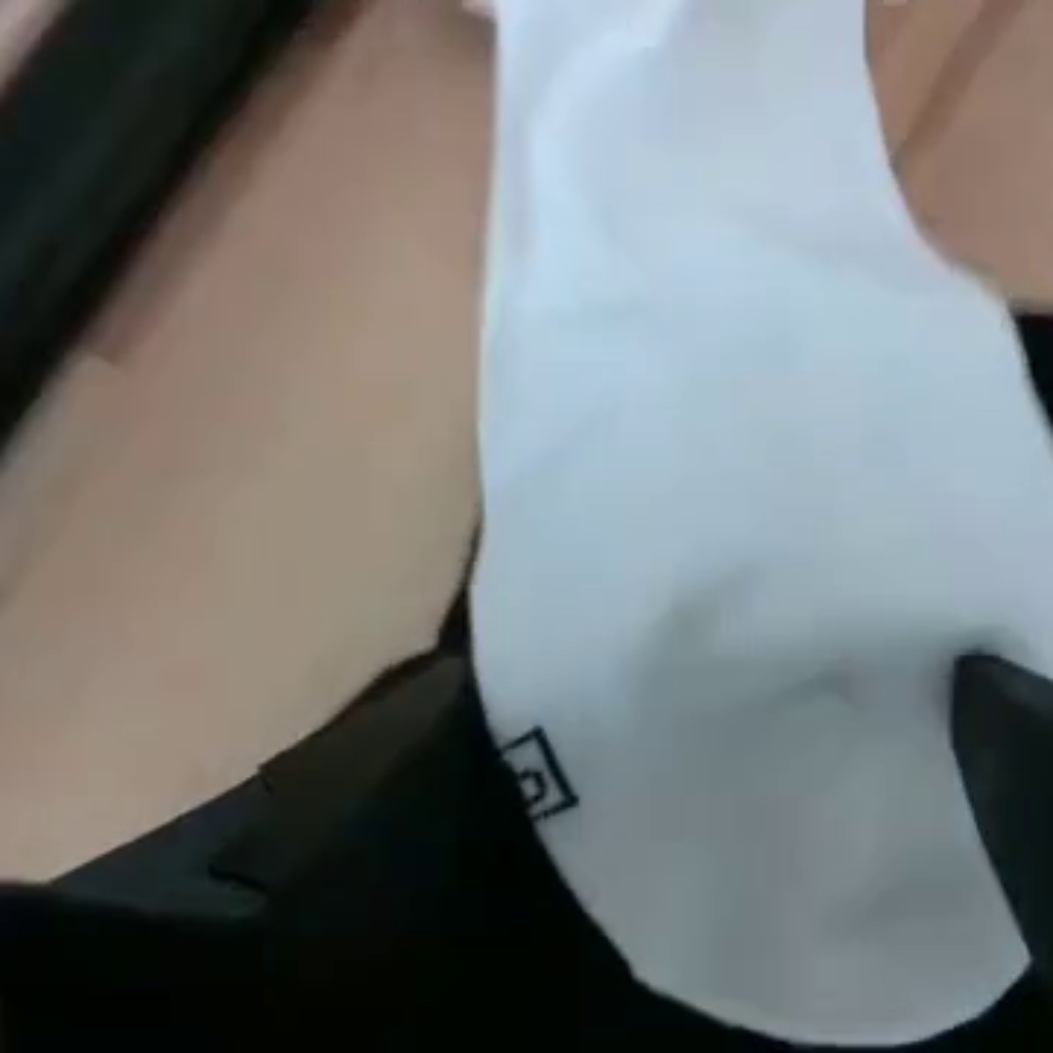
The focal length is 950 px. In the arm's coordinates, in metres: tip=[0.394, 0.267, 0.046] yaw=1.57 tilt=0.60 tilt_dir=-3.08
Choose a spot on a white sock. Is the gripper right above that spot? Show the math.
White sock: at (785, 527)
Where the gripper would land: (721, 699)
Offset right in the picture ≈ 0.008 m
Offset up in the picture ≈ 0.019 m
Picture right, in the arm's axes = (cos(yaw), sin(yaw)) = (cos(1.57), sin(1.57)) = (0.001, 1.000)
Picture up, in the arm's axes = (-sin(yaw), cos(yaw)) = (-1.000, 0.001)
Move = offset right × picture right + offset up × picture up = 0.008 × (0.001, 1.000) + 0.019 × (-1.000, 0.001) = (-0.019, 0.008) m
New position = tip + move = (0.394, 0.267) + (-0.019, 0.008) = (0.375, 0.275) m
Length of the move = √((-0.019)² + 0.008²) = 0.021 m
Lined up (within 0.02 m)? 0.021 ≥ 0.02, so no
